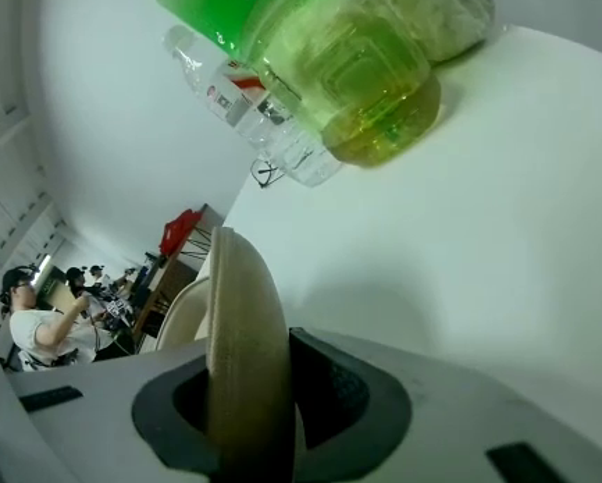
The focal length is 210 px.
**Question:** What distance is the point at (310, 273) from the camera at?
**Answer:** It's 17.3 cm away.

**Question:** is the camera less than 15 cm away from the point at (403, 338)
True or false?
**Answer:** True.

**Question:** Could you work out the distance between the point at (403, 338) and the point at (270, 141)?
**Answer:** That's roughly 19.8 cm.

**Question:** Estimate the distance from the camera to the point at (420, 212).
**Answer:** Looks like 12.2 cm.

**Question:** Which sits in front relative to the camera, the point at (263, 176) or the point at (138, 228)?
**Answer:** The point at (263, 176), I think.

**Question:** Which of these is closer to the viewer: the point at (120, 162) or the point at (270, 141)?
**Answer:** The point at (270, 141) is nearer the lens.

